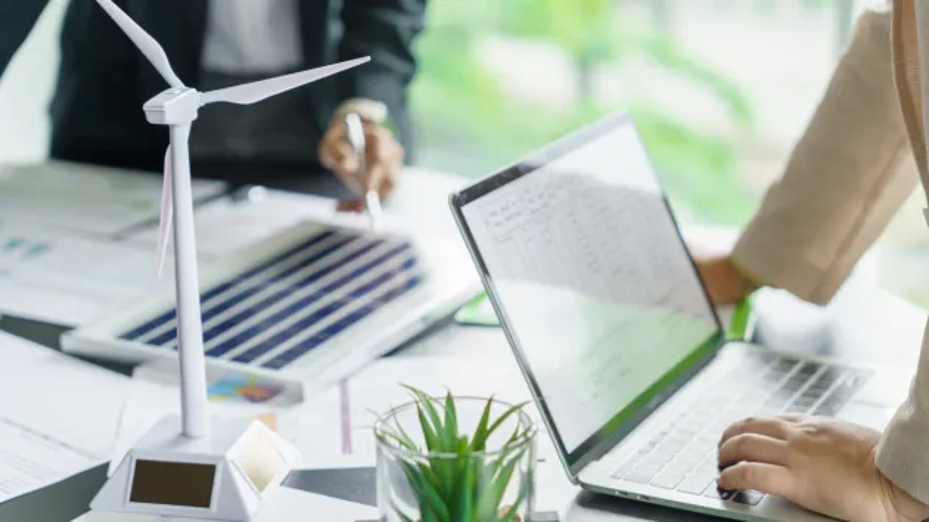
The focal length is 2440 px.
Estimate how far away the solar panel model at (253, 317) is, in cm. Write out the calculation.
Opposite edges: (62, 346), (479, 286)
Physical span ≈ 30.8 cm
Span in pixels = √((479 - 62)² + (346 - 286)²) = 421 px
Depth = focal length × physical span / span in pixels = 2440 × 30.8 / 421 = 178.5 cm
